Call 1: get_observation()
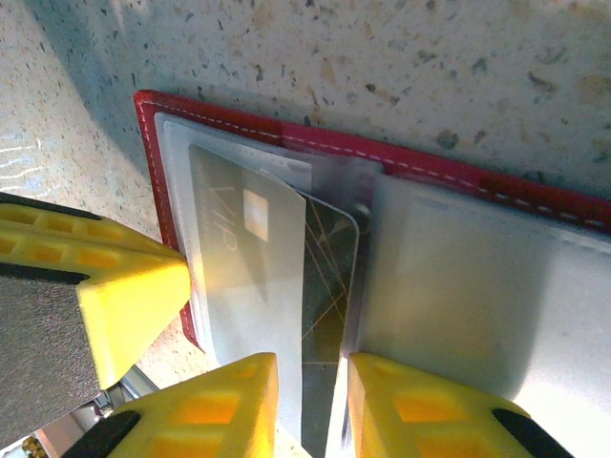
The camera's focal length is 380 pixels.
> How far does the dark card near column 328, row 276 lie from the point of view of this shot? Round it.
It's 3 in away.
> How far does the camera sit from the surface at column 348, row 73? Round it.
Somewhere near 3 in.
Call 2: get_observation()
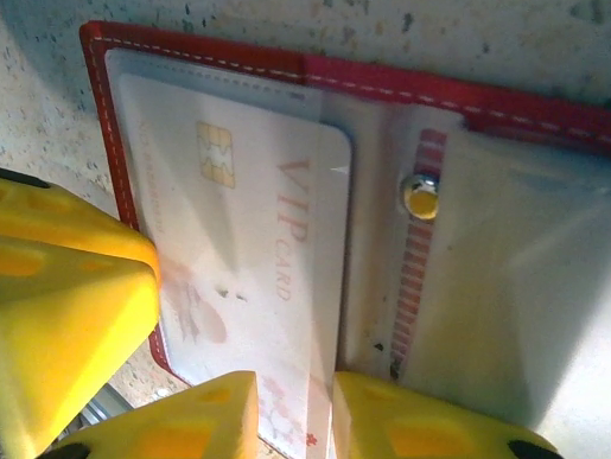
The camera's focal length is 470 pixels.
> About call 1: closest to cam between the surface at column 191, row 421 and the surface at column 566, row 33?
The surface at column 566, row 33.
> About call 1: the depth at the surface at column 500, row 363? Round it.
About 3 in.
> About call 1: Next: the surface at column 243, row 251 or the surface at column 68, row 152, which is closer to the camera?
The surface at column 243, row 251, by the look of it.
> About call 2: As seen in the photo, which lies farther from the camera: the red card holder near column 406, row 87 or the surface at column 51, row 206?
The surface at column 51, row 206 is deeper.
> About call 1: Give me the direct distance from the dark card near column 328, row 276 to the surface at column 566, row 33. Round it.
Best guess: 2 in.
